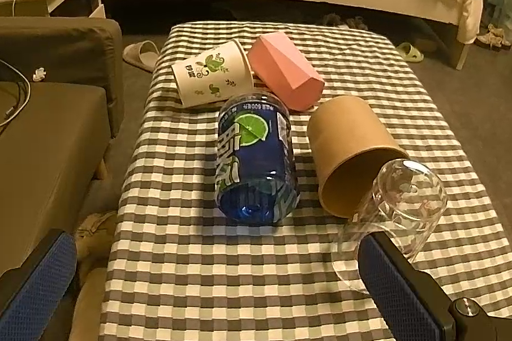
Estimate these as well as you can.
<question>To drag a selection box from the center of the blue bottle at x=256, y=159 to the center of the white printed paper cup at x=215, y=76 in top-origin pixel coordinates, would the y displacement be negative or positive?</question>
<answer>negative</answer>
<question>Which way would a fan aimed from the blue bottle at x=256, y=159 at the brown paper cup at x=349, y=142 push the air, right or left as seen by the camera?</question>
<answer>right</answer>
<question>For a viewer looking at a mirror reflection of this photo, which item sits on the left-hand side, the brown paper cup at x=349, y=142 or the blue bottle at x=256, y=159?</question>
<answer>the brown paper cup</answer>
